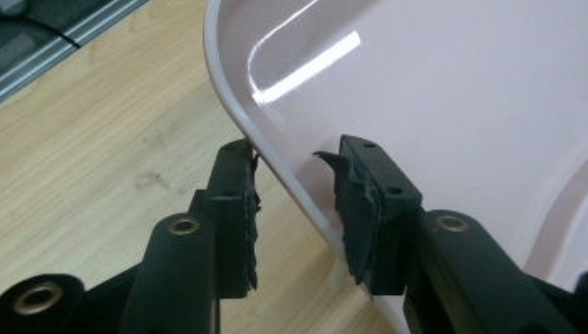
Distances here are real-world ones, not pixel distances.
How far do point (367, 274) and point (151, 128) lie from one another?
0.222 metres

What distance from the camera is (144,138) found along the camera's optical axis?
263 mm

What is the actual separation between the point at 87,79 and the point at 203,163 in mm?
118

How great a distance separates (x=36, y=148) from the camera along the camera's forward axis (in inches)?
9.98

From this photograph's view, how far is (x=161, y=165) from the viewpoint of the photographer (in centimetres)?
25.8

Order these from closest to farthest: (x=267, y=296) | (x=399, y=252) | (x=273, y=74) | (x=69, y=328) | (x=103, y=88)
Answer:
(x=69, y=328) → (x=399, y=252) → (x=273, y=74) → (x=267, y=296) → (x=103, y=88)

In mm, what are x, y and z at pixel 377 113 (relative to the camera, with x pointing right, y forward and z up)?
(37, 165, 24)

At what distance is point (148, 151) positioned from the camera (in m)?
0.260

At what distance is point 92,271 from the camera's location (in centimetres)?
22.9

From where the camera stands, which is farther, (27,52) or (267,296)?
(27,52)

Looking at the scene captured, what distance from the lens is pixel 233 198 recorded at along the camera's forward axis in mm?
83

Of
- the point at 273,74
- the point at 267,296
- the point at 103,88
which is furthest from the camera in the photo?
the point at 103,88

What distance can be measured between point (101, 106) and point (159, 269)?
250 mm

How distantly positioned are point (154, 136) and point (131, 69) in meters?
0.063

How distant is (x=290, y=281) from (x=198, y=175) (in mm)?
98

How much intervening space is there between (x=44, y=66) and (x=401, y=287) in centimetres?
118.1

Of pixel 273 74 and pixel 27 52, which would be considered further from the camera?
pixel 27 52

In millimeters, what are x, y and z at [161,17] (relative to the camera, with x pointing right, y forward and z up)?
(-112, 301, 125)

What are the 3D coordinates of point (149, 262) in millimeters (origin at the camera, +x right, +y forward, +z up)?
(-26, 63, -17)

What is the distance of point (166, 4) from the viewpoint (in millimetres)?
306

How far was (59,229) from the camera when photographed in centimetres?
23.6

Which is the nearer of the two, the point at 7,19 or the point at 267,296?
the point at 267,296

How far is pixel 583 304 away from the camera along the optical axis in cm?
6.4
